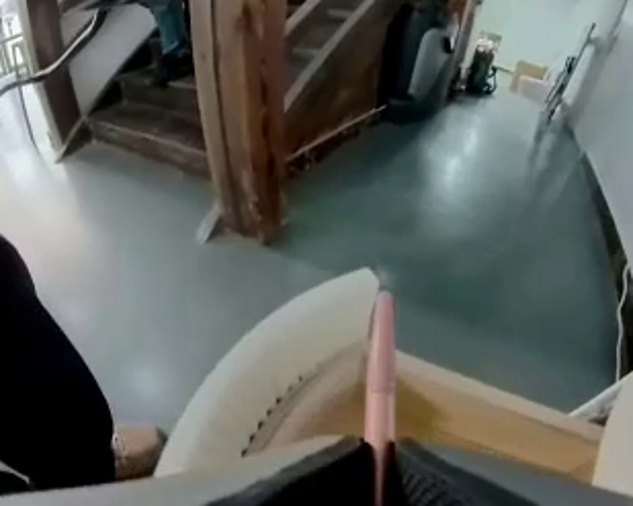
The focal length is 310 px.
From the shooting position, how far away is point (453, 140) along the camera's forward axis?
1.74 meters

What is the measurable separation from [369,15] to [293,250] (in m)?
1.12

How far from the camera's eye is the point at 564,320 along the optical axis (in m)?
0.82

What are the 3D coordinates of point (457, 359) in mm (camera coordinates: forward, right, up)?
(732, 371, -284)

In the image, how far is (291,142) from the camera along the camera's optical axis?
1.14 m

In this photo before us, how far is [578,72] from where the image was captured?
255.8 cm

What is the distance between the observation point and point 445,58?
5.596 ft

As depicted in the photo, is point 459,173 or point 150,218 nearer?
point 150,218

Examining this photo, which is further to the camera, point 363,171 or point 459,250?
point 363,171

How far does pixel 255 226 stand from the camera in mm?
953

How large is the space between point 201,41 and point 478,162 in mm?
1487

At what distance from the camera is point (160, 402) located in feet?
2.10

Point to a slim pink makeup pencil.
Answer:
[375, 367]

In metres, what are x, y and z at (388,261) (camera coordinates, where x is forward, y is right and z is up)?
(0.969, 0.227, -0.025)

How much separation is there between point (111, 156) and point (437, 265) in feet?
4.92

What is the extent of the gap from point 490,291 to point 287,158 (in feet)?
2.85

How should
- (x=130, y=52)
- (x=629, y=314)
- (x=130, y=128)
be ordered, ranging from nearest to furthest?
(x=629, y=314), (x=130, y=128), (x=130, y=52)

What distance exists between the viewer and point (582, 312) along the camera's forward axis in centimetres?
84.6
